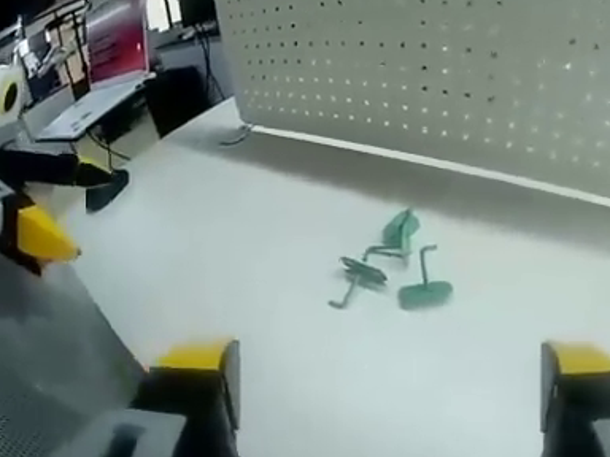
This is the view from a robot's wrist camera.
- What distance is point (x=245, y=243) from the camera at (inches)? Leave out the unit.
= 14.2
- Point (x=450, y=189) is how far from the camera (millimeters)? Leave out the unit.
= 352
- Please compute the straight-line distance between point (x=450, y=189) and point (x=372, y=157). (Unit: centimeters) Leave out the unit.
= 12.2
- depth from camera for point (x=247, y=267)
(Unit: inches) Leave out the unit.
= 13.2
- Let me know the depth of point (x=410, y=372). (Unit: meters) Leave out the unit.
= 0.218
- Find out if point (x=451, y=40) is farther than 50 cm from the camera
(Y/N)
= N
